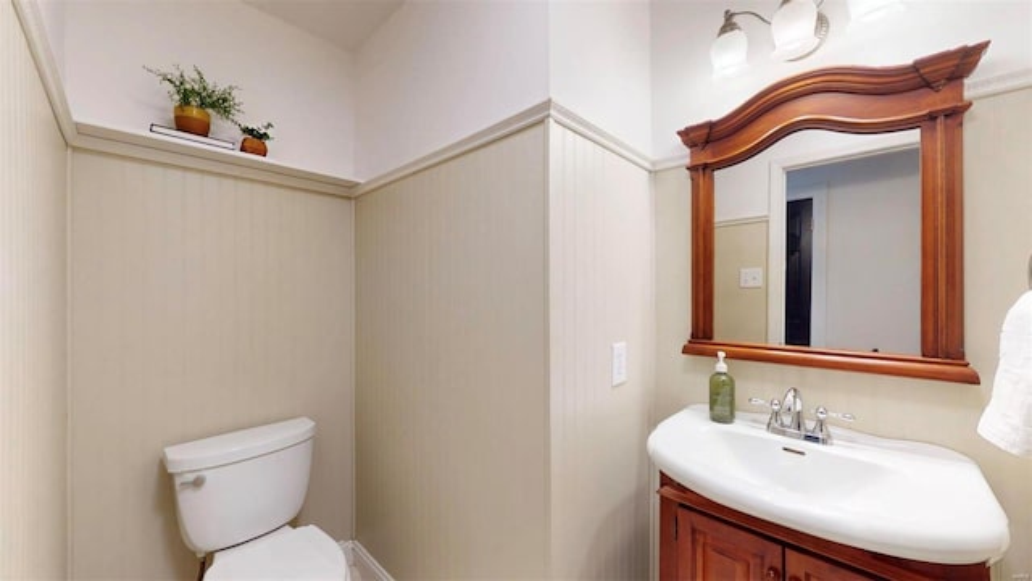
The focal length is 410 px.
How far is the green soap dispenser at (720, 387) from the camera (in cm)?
127.8
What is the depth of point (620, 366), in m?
1.39
